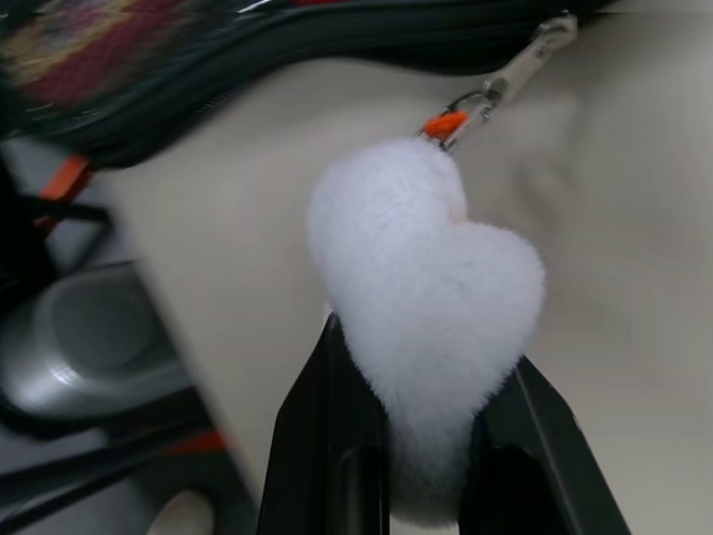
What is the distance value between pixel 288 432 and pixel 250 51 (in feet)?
0.409

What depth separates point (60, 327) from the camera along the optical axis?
29.9 cm

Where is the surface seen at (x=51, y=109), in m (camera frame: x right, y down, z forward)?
(-0.098, -0.051, 0.156)

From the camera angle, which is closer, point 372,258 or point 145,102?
point 372,258

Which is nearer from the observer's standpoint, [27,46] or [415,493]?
[415,493]

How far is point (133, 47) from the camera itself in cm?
15.3

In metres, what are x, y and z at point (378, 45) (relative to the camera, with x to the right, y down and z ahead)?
(0.006, -0.064, 0.141)

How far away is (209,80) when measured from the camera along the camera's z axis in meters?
0.150

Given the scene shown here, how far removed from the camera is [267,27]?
145 mm

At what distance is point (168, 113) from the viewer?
153mm

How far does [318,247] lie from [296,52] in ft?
0.306

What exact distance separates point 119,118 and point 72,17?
0.138 ft

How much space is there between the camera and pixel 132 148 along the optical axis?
0.515 ft

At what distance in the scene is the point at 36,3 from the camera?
16.0 cm

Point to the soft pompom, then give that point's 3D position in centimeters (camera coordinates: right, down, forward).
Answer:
(431, 304), at (0.9, 0.5, 5.9)

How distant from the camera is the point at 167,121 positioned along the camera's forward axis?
0.508 ft
